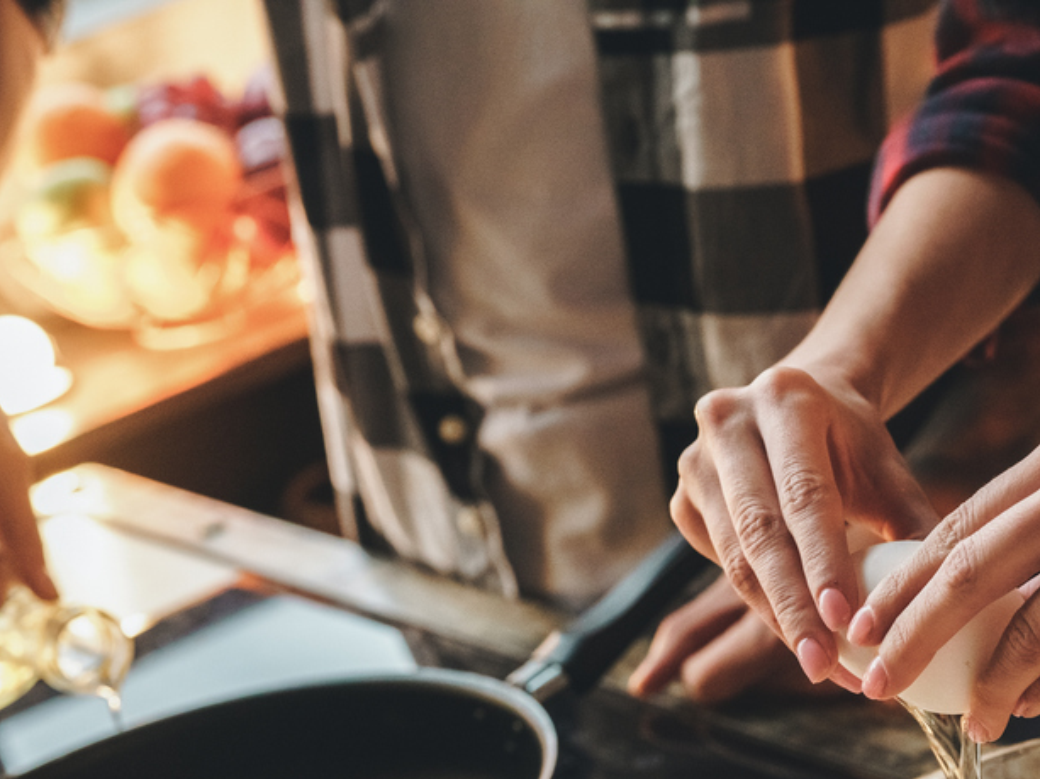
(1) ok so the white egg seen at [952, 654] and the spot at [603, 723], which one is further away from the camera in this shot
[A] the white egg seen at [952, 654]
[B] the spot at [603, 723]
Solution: B
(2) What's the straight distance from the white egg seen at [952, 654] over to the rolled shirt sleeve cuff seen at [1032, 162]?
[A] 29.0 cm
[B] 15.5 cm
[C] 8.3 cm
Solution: A
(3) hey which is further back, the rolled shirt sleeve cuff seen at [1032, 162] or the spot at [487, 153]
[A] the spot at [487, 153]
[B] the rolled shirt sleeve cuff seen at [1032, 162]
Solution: A
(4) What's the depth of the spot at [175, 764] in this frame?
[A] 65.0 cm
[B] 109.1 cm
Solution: B
